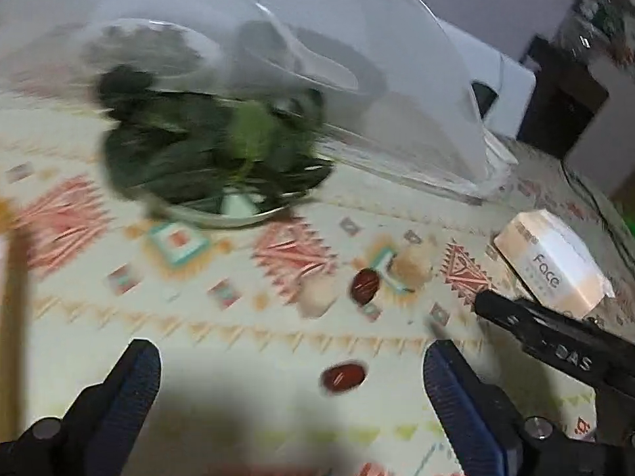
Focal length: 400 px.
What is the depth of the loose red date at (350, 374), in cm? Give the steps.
Real span ≈ 3.0 cm
Endpoints: (322, 386), (366, 368)
Span in pixels = √((366 - 322)² + (386 - 368)²) = 48 px
Distance from the camera = focal length · real span / span in pixels = 400 · 3.0 / 48 = 25.0 cm
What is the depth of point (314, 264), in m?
0.315
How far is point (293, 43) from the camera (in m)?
0.444
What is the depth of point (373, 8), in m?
0.416
